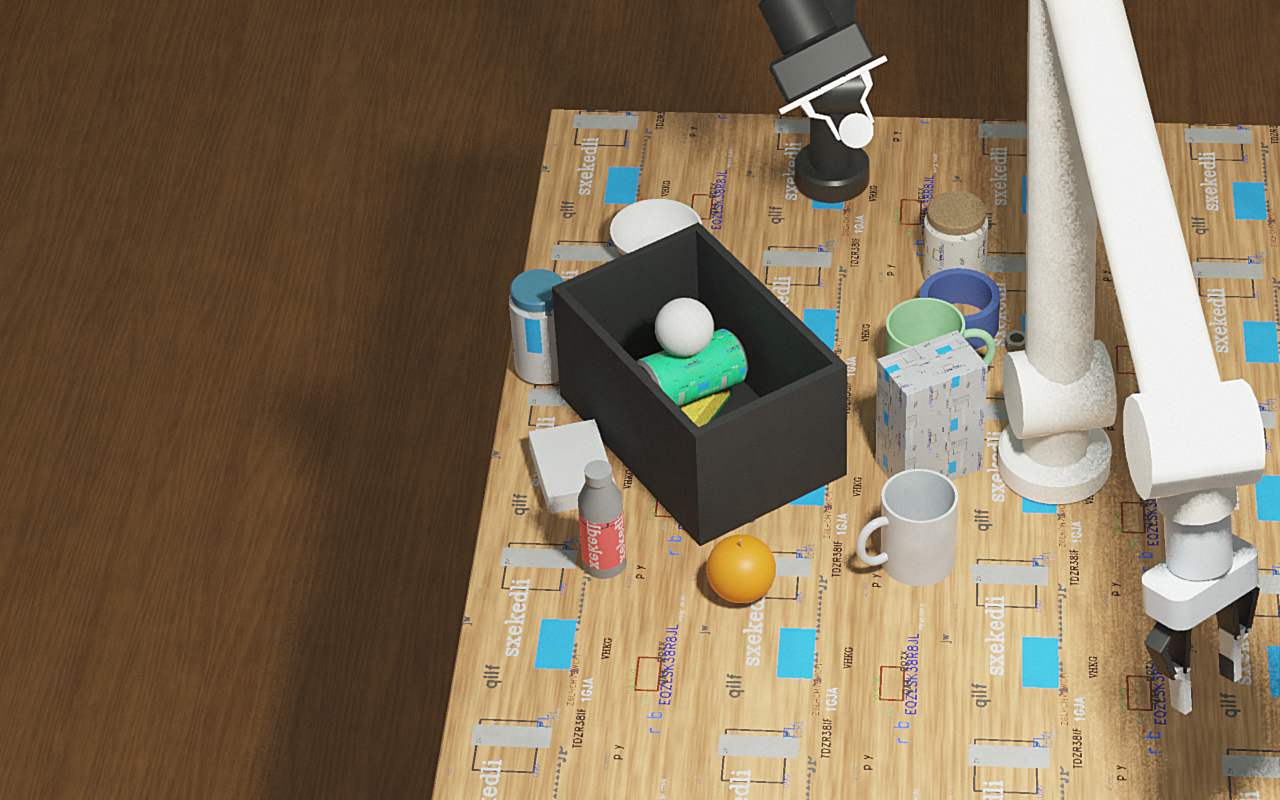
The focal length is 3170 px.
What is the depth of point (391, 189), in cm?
499.8
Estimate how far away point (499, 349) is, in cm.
471.4
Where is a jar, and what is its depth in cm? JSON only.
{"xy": [955, 233], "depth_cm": 376.1}
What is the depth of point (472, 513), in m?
4.465
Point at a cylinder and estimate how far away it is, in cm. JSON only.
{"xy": [855, 130], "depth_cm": 351.9}
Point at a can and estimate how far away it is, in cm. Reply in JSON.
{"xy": [699, 369], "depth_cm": 360.3}
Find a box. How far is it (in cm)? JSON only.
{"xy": [931, 408], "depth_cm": 350.2}
